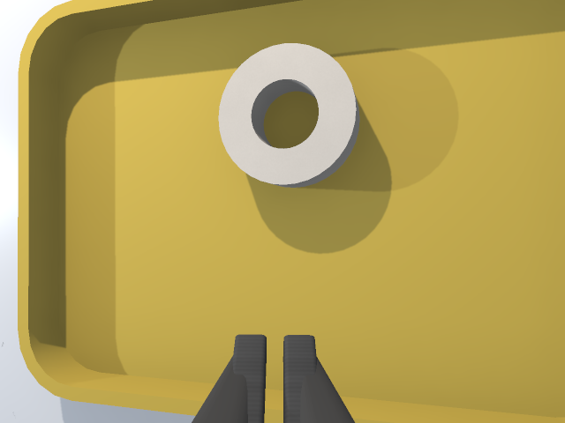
Estimate depth: the tray at (331, 259). Use centimetres. Round it. Answer in JSON.
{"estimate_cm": 20}
How far off is the spot at pixel (550, 86) from whoever took this picture? Use centimetres. Round it. Answer in JSON.
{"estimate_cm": 18}
Is the spot at pixel (508, 309) or the spot at pixel (13, 166) the nearer one? Answer in JSON.
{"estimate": "spot at pixel (508, 309)"}
Tell me the distance from the viewpoint to the spot at pixel (557, 135). Use centimetres. Round it. Answer in JSON.
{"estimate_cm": 18}
I want to know how far the spot at pixel (186, 67) is from the camera. Use centimetres. Round it. Answer in JSON.
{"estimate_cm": 23}
Depth of the spot at pixel (418, 3) from the viewer? Use centimetres. Round it. Answer in JSON.
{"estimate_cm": 20}
